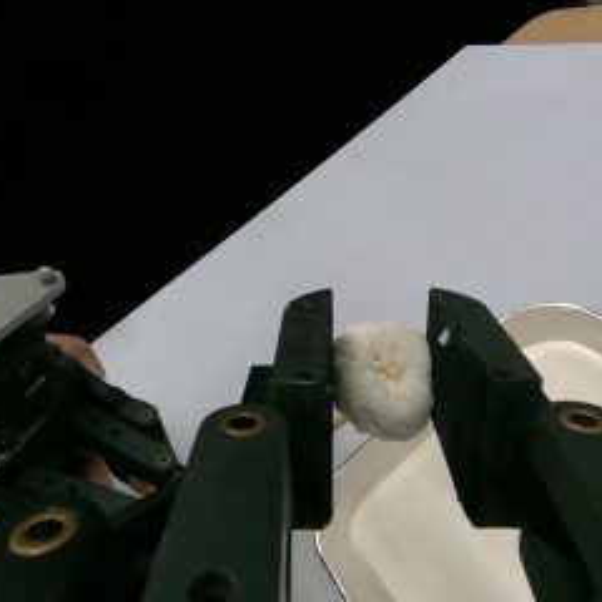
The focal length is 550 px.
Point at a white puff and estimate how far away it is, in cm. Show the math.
Position in the image: (382, 362)
Opposite edges: (383, 324), (383, 437)
Apparent size = 437 - 324 = 113 px
Physical size ≈ 2.0 cm
Depth = focal length × physical size / apparent size = 550 × 2.0 / 113 = 9.7 cm
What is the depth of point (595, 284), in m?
0.264
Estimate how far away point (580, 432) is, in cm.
6.7
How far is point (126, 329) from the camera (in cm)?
50.6
